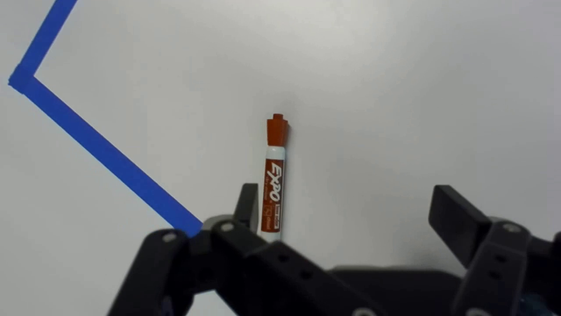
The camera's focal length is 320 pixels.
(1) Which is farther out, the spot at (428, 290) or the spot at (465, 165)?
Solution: The spot at (465, 165).
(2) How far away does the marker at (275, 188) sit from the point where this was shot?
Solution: 11.1in.
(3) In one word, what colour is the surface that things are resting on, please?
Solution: White
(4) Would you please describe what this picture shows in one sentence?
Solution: A black two-fingered gripper is over a pale surface where an Expo marker with a reddish-orange cap lies near strips of blue tape.
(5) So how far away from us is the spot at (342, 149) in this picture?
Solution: 11.1in.
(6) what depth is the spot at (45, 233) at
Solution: 14.1in.
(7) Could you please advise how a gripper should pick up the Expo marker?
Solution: Grip it gently around the middle of its barrel, with the fingers closing across its narrow width.
